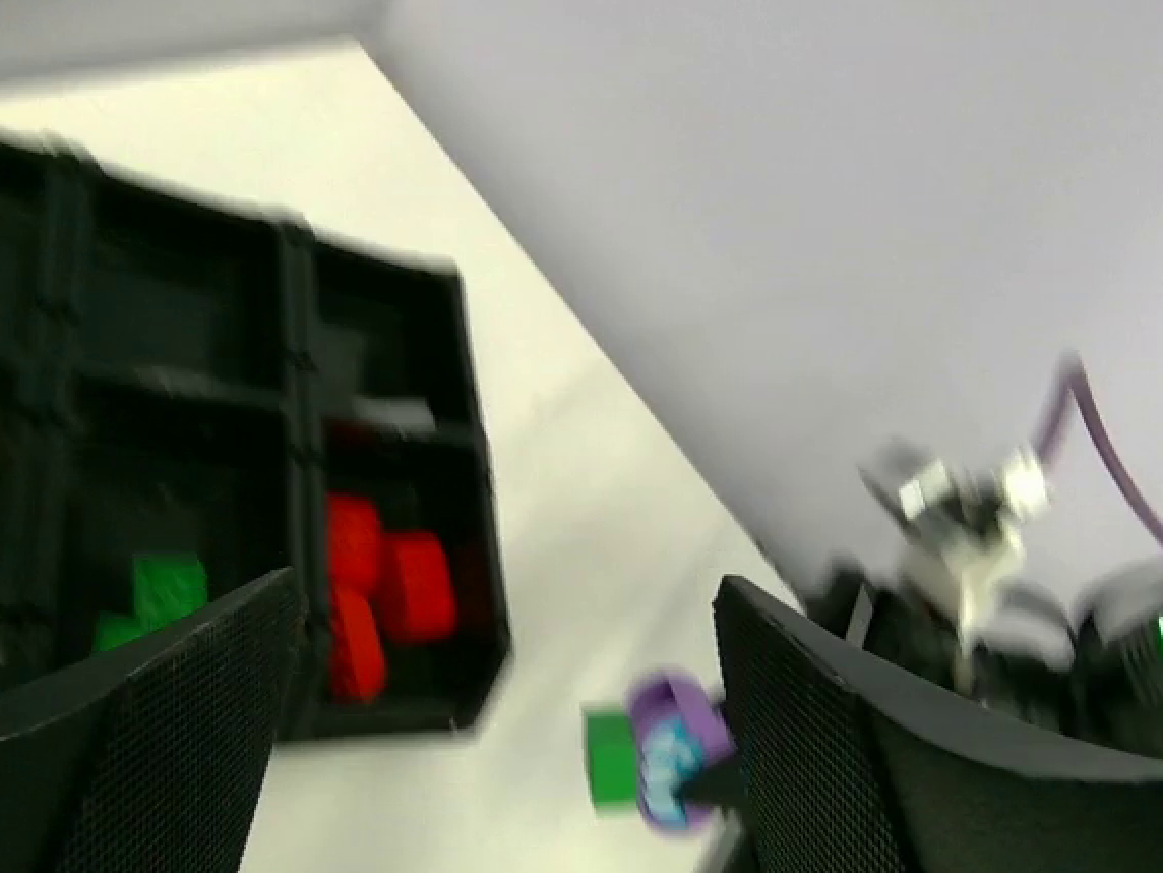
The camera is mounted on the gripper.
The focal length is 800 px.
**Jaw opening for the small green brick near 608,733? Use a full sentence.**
Width-wise, the small green brick near 608,733 comes in at 21 mm.

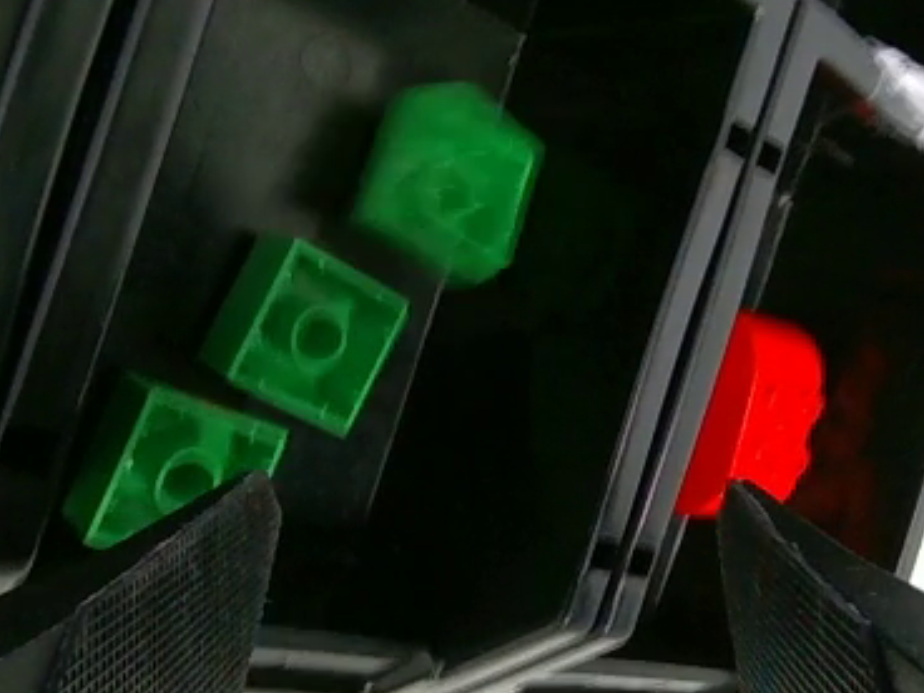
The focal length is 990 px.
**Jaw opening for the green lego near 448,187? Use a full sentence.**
Width-wise, the green lego near 448,187 comes in at 36 mm.

